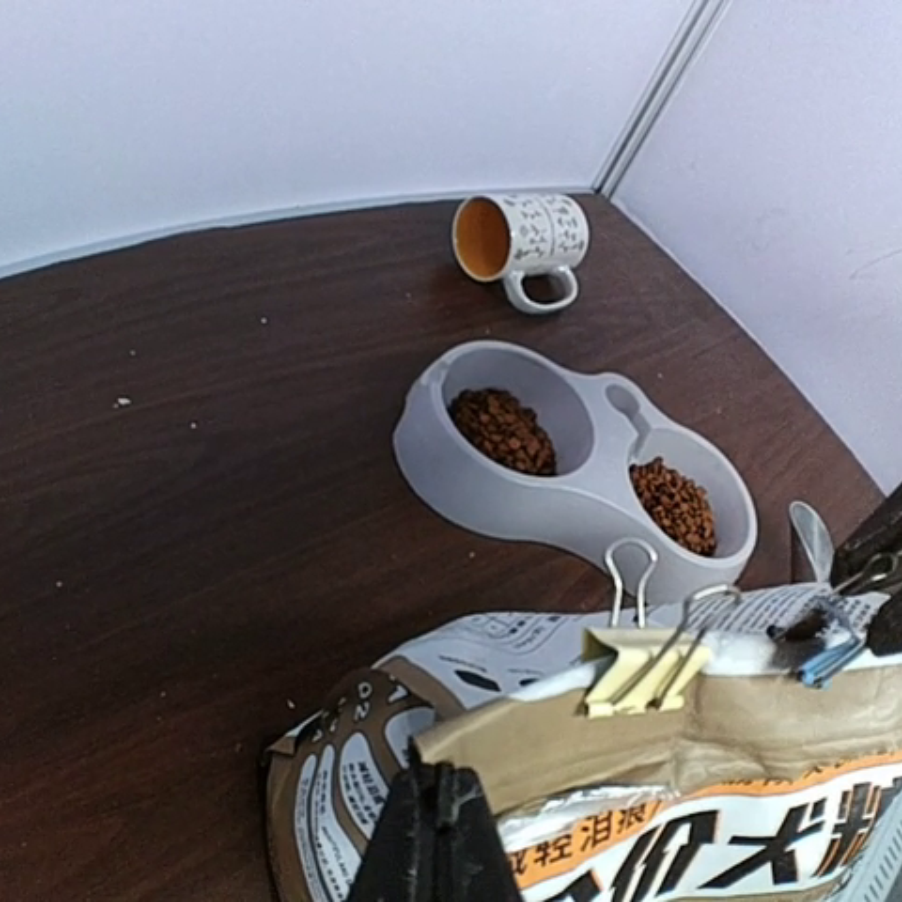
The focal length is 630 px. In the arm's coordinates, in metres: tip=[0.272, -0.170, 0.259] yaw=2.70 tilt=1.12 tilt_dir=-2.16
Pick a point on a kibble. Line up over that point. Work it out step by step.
Kibble: at (497, 423)
Where the gripper would land: (290, 860)
Offset right in the picture ≈ 0.116 m
Offset up in the picture ≈ 0.306 m
Picture right, in the arm's axes = (cos(yaw), sin(yaw)) = (cos(2.70), sin(2.70)) = (-0.904, 0.427)
Picture up, in the arm's axes = (-sin(yaw), cos(yaw)) = (-0.427, -0.904)
Move = offset right × picture right + offset up × picture up = 0.116 × (-0.904, 0.427) + 0.306 × (-0.427, -0.904) = (-0.236, -0.227) m
New position = tip + move = (0.272, -0.170) + (-0.236, -0.227) = (0.036, -0.397) m
Length of the move = √((-0.236)² + (-0.227)²) = 0.327 m
Lined up to begin with (within 0.02 m)? 0.327 ≥ 0.02, so no
